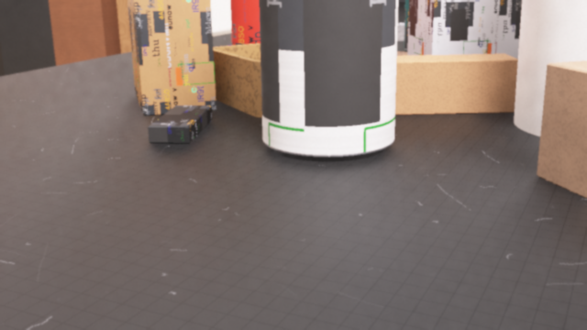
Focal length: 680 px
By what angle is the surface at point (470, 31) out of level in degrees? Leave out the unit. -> 90
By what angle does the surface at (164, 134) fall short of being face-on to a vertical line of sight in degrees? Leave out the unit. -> 90
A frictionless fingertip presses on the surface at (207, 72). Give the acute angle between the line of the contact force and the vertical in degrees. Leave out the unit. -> 90
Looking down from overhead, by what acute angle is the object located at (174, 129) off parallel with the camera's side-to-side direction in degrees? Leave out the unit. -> 84
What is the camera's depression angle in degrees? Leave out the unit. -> 17
